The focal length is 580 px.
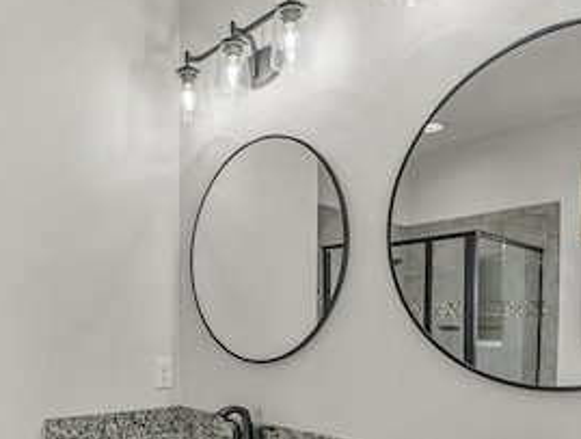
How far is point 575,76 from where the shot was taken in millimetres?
1360

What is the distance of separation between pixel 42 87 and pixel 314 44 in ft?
2.94

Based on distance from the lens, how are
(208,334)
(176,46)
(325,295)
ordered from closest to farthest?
(325,295), (208,334), (176,46)

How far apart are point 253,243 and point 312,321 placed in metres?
0.38

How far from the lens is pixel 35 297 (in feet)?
5.93

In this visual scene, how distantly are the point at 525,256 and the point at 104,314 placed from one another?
1345mm

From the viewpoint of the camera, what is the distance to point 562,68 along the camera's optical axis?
138 centimetres

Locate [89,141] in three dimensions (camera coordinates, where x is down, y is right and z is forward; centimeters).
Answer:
(-26, -72, 205)

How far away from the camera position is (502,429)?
129 centimetres

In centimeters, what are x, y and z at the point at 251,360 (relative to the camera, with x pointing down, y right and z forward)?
(48, -14, 188)

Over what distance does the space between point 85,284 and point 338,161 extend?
94 cm

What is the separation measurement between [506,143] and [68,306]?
139 cm

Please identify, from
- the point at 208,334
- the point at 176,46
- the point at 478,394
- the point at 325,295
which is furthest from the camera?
the point at 176,46

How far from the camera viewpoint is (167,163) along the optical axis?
2281 mm

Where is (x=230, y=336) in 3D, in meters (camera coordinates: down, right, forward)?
(0.42, -0.22, 1.97)

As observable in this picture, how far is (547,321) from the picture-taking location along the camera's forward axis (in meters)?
1.28

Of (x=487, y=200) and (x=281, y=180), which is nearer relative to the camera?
(x=487, y=200)

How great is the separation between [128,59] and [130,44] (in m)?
0.06

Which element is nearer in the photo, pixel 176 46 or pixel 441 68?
pixel 441 68

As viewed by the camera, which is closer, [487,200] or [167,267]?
[487,200]

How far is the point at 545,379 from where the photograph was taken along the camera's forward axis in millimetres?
1251

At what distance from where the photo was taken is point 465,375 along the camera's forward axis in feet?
4.53

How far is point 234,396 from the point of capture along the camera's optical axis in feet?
6.34
